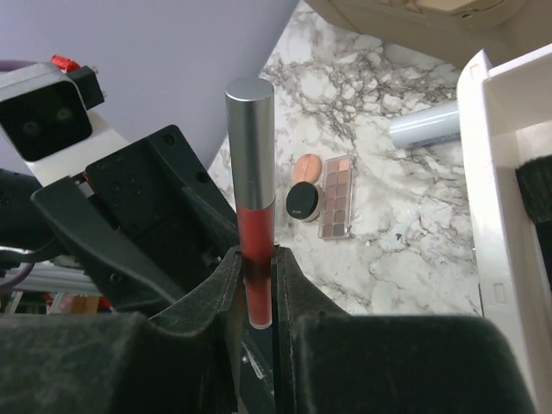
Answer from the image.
Along the optical axis, the surface at (373, 147) is offset behind the surface at (267, 103) by 419 millimeters.
Seen from the camera, the surface at (366, 218) lies at a depth of 482 millimeters.
The estimated depth of the surface at (504, 236) from the camera is 159 millimeters.
Relative to the camera, the surface at (379, 248) sits at a depth of 455 millimeters.
Along the camera's viewing axis, the surface at (226, 134) is 862 millimeters out.
